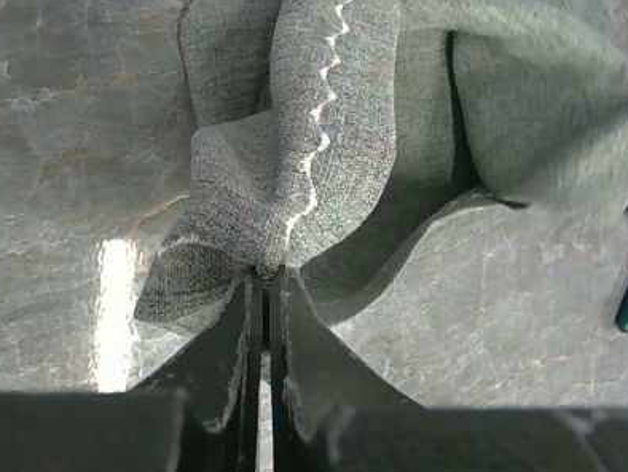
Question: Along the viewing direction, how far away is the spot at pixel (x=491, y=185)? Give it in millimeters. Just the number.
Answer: 359

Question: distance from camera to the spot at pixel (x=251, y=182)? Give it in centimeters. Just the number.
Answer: 15.8

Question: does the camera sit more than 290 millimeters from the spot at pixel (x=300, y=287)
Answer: No

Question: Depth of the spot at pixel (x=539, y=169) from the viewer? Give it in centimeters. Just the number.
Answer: 33.8

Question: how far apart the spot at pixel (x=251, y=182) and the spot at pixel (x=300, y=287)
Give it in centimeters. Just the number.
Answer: 3.9

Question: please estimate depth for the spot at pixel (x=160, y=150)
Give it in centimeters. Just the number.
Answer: 27.1

